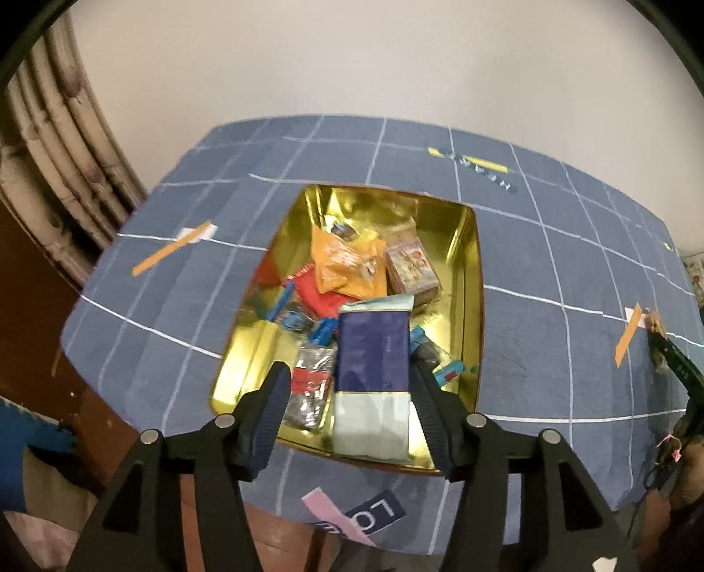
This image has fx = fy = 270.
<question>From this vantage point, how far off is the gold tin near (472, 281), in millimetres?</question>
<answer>approx. 215 mm</answer>
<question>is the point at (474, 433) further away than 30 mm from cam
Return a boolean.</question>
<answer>true</answer>
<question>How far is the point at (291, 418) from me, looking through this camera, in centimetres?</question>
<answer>approx. 16.4 cm</answer>
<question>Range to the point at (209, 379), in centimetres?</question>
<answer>approx. 21.4 cm</answer>
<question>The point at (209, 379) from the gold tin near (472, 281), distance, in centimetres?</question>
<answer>approx. 24.7 cm</answer>
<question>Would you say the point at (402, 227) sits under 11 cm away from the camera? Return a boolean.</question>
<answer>false</answer>
